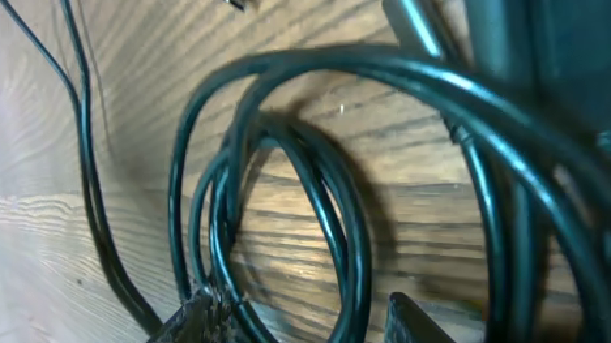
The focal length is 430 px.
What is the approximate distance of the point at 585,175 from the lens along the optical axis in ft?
0.219

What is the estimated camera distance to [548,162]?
0.232 ft

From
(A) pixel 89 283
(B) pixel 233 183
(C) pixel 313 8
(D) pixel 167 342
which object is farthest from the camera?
(A) pixel 89 283

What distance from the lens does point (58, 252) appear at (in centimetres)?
40.5

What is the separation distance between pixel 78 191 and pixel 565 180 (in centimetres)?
32.0

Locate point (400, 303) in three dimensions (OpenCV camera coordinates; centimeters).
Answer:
(1.9, 2.6, 8.6)

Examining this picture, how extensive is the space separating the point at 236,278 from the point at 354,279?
7.7 cm

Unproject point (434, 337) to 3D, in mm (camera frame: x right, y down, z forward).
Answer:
(22, 28, 72)

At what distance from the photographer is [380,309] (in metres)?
0.118

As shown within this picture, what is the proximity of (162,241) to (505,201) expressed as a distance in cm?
17.8

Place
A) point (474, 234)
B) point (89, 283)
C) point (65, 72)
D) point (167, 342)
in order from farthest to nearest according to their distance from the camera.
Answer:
point (89, 283)
point (65, 72)
point (474, 234)
point (167, 342)

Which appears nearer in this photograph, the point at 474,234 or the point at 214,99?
the point at 474,234

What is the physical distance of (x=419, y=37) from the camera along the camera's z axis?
88mm

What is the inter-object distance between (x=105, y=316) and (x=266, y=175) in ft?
0.826

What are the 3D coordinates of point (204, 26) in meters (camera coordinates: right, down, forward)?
(-0.037, -0.054, 0.155)

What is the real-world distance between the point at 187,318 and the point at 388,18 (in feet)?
0.250

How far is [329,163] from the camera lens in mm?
111

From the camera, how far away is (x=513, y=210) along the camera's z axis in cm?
8.2

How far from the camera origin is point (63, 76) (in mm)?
287

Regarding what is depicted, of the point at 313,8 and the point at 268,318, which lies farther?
the point at 268,318

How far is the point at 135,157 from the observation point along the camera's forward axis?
22.4 cm

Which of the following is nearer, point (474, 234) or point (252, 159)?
point (474, 234)

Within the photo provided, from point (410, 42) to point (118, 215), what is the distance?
224mm
